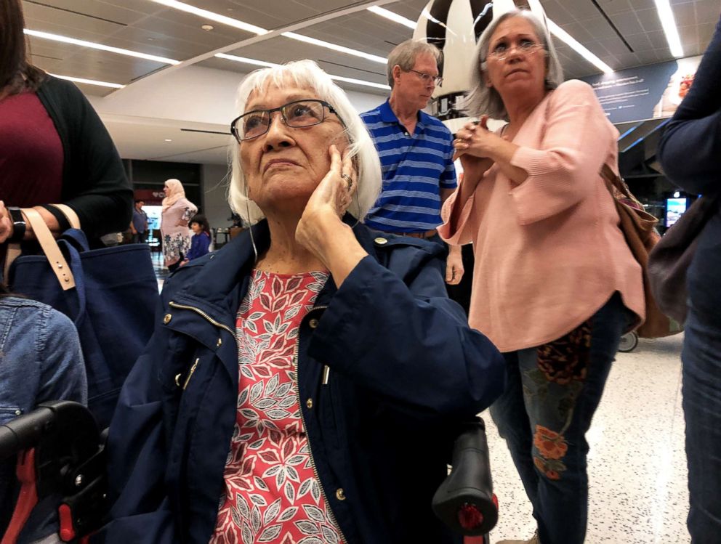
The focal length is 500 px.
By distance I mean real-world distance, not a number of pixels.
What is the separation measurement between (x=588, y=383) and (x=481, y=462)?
639 millimetres

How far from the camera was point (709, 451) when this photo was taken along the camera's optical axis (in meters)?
0.80

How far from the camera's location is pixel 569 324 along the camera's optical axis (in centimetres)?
116

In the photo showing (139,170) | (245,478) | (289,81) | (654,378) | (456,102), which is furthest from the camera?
(139,170)

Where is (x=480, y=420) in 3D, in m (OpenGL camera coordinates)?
(0.20, -0.25, -0.82)

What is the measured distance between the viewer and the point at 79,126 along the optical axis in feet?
4.08

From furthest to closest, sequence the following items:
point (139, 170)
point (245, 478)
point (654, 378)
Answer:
point (139, 170) → point (654, 378) → point (245, 478)

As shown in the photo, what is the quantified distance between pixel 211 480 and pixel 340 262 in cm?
46

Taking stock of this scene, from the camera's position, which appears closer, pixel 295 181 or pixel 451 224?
pixel 295 181

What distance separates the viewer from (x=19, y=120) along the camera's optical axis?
1.11 m

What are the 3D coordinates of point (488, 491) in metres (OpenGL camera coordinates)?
(0.16, -0.28, -0.62)

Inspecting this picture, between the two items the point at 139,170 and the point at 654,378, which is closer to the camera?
the point at 654,378

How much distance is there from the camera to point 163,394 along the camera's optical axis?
96cm

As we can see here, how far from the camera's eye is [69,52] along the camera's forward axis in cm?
827

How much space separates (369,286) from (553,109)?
79 cm

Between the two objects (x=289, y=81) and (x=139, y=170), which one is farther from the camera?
(x=139, y=170)

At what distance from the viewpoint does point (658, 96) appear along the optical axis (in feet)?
31.0

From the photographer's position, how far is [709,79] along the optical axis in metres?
0.81

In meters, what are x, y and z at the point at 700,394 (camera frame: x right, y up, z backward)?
(0.56, -0.20, -0.81)

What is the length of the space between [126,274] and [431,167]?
1.36 m

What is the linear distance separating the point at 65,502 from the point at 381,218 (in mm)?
1477

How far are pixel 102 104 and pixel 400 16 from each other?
22.9 feet

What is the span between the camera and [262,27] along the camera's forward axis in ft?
25.1
